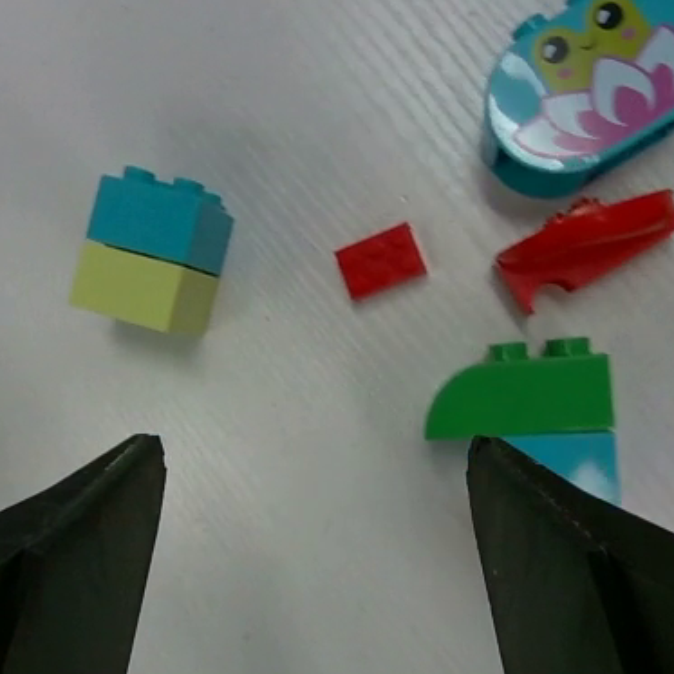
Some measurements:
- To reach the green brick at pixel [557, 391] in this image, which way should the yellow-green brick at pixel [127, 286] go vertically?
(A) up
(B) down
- B
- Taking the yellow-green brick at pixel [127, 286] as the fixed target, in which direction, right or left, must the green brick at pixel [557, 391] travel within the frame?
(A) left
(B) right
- A
